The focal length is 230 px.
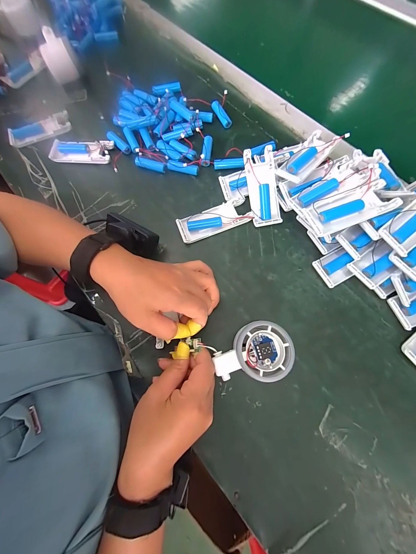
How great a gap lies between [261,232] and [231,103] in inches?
9.57

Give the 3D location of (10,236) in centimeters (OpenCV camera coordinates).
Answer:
(-22.7, -4.8, 26.0)

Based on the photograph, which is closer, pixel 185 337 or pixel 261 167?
pixel 185 337

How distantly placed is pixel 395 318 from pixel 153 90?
50.1 centimetres

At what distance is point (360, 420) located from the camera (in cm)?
27.8

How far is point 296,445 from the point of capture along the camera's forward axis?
0.904 ft

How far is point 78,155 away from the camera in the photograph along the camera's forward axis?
1.210ft

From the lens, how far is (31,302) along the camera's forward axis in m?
0.268

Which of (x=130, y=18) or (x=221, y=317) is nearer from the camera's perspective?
(x=221, y=317)

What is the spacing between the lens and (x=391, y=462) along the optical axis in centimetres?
26.9

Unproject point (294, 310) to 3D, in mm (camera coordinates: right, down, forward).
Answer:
(110, 40, 309)

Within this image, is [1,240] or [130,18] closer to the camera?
[1,240]

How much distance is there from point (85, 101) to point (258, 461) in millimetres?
610

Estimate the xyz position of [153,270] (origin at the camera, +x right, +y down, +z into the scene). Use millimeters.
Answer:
(-59, -9, 250)

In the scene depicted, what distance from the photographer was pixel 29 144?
0.382 metres

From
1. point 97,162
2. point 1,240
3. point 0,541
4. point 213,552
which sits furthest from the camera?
point 213,552

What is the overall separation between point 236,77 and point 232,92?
0.156 ft

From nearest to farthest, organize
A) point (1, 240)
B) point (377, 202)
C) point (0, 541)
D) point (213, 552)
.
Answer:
point (0, 541) → point (1, 240) → point (377, 202) → point (213, 552)

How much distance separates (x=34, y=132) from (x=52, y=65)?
0.459ft

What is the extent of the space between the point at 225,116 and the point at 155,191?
172 mm

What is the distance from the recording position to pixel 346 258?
0.305 m

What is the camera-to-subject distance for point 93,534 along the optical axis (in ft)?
0.742

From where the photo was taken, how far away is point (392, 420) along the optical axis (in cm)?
27.8
